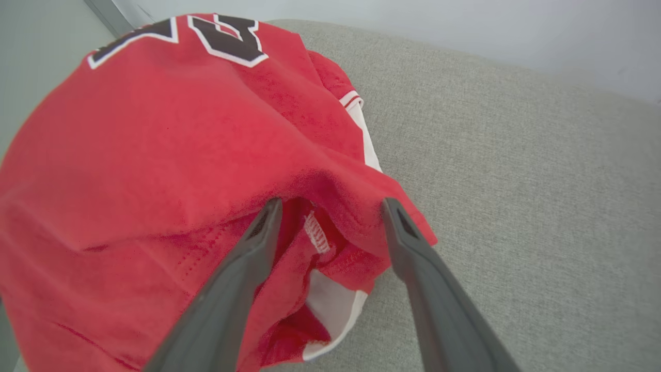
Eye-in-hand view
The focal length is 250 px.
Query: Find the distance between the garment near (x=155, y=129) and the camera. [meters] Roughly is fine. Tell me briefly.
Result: Measured from the camera, the garment near (x=155, y=129) is 0.10 meters away.
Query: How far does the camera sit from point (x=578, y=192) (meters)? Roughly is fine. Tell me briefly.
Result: The range from the camera to point (x=578, y=192) is 0.17 meters.
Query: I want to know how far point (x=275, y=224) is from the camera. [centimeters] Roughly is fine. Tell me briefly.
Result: Point (x=275, y=224) is at a depth of 9 centimeters.
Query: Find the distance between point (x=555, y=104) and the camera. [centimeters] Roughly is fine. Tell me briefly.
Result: Relative to the camera, point (x=555, y=104) sits at a depth of 21 centimeters.
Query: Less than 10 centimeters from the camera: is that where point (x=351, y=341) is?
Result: no
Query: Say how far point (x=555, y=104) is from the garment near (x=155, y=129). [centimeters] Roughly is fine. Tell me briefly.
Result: The straight-line distance between point (x=555, y=104) and the garment near (x=155, y=129) is 29 centimeters.
